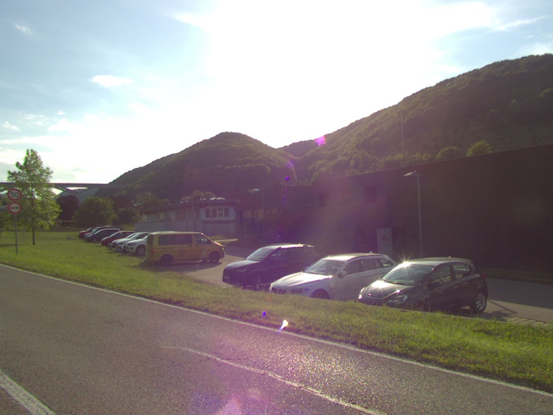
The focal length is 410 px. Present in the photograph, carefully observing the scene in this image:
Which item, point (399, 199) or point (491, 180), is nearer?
point (491, 180)

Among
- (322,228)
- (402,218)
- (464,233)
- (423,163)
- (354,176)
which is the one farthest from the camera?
(322,228)

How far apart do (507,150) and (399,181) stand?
22.7ft

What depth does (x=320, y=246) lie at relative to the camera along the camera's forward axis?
108ft

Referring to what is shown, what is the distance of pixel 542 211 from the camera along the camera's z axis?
61.3 feet

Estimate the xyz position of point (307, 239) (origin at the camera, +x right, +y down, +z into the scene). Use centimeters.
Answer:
(259, 258, 3446)

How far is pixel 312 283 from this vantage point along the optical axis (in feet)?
38.8

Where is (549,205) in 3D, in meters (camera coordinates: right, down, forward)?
(12.17, -0.08, 18.43)

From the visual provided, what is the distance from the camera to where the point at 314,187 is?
33118 millimetres

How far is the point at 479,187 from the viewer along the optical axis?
21.3 m

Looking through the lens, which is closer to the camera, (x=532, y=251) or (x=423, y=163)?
(x=532, y=251)

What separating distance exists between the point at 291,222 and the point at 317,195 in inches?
115

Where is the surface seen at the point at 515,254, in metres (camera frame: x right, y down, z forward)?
(11.43, 2.18, 19.76)

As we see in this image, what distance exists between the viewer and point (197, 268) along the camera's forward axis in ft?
79.6

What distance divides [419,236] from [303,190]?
576 inches

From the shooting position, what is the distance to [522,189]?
19.4m

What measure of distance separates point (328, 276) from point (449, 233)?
13.0 m

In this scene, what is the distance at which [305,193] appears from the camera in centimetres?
3755

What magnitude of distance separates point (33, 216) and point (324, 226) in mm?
23817

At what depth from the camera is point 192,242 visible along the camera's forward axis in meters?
25.1

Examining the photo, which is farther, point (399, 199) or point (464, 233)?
point (399, 199)

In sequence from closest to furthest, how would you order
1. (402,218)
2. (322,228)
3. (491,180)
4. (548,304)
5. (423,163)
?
(548,304) → (491,180) → (423,163) → (402,218) → (322,228)

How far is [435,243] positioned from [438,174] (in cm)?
385
